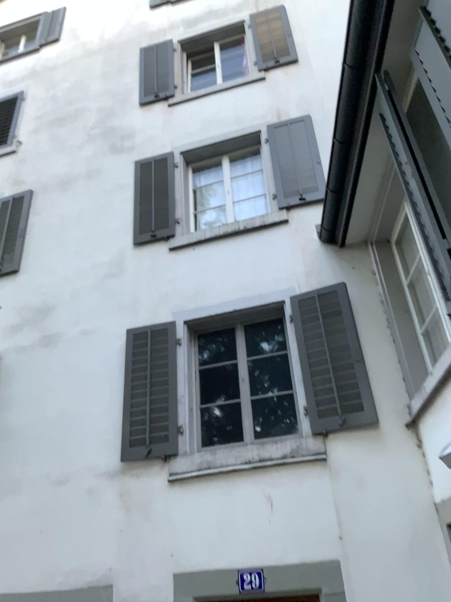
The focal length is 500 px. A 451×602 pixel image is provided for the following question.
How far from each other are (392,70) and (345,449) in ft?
9.46

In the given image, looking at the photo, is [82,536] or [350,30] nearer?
[350,30]

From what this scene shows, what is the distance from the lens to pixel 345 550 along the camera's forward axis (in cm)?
380

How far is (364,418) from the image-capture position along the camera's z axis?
4.20 m

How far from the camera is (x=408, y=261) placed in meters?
4.33

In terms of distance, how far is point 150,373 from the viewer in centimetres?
498

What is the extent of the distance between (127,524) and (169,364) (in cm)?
146

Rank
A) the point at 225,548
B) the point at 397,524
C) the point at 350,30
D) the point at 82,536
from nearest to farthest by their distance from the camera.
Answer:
the point at 350,30, the point at 397,524, the point at 225,548, the point at 82,536

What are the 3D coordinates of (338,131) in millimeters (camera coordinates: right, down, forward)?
(914, -1310, 4051)

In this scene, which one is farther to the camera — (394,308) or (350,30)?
(394,308)

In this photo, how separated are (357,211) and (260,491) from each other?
2640 millimetres

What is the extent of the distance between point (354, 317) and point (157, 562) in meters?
2.69

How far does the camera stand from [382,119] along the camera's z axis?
3.21m

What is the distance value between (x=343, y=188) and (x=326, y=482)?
2.50 meters

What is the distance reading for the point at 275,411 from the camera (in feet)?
15.4

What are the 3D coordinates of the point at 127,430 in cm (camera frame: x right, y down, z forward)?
(-93, 129, 479)

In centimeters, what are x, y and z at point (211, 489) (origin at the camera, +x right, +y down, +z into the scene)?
(-11, 166, 432)

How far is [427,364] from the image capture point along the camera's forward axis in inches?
162

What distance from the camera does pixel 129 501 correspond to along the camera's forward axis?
4477 mm

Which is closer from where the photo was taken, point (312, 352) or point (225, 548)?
point (225, 548)

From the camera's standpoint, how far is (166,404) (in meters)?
4.78

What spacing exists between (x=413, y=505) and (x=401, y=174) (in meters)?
2.49

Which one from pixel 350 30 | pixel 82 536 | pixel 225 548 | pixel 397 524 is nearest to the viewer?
pixel 350 30
